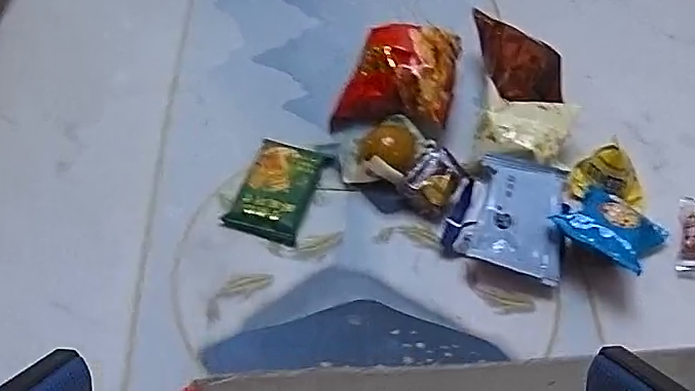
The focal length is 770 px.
Input: In the camera view, which way is the blue bag at (x=612, y=231) from the pale blue pouch at (x=506, y=224): left or right?
a: right
b: left
Output: a
Input: Someone wants to drag the dark red bag at (x=516, y=60) to the red chip bag at (x=398, y=75). Do they drag it right or left in the picture?
a: left
b: right
Output: a
Input: Seen in the photo, is the green packet at (x=275, y=193) positioned left or right of the pale blue pouch at (x=506, y=224)?
a: left
b: right
Output: a
Input: Direction in the image for moving the dark red bag at (x=516, y=60) to the blue bag at (x=612, y=231)? Select up or down.
a: down
b: up
Output: a
Input: Is the green packet at (x=275, y=193) narrow enough for a 2 centimetres grip?
a: No
b: Yes
Output: a
Input: Tell me whether the pale blue pouch at (x=506, y=224) needs to go down or up in the image to reach the red chip bag at (x=398, y=75).
a: up
b: down
Output: a
